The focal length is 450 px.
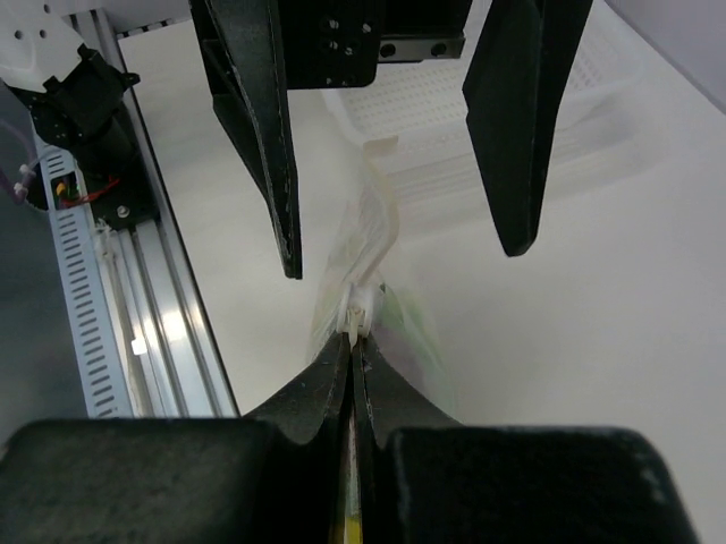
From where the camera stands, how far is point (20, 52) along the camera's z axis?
0.373 meters

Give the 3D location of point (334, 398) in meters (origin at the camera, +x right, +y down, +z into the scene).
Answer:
(-0.006, 0.024, 0.088)

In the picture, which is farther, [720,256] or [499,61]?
[720,256]

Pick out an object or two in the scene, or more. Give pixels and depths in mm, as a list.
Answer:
- white slider (360,307): 101 mm

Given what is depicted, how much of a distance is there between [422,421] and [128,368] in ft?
1.448

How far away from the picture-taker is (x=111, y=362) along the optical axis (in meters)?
0.444

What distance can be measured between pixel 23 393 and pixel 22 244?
6.99 inches

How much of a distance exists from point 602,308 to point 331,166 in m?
0.346

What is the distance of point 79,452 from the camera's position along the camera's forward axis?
0.032 metres

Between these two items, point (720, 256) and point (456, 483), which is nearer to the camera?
point (456, 483)

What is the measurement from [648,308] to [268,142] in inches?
19.04

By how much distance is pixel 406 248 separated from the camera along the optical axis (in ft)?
1.627

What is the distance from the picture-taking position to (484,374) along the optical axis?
43.7 cm

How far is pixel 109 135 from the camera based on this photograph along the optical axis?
0.483 m

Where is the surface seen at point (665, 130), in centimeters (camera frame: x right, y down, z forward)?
(39.0, -18.7, 56.7)

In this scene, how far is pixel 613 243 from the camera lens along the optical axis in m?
0.498

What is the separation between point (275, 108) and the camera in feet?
0.366
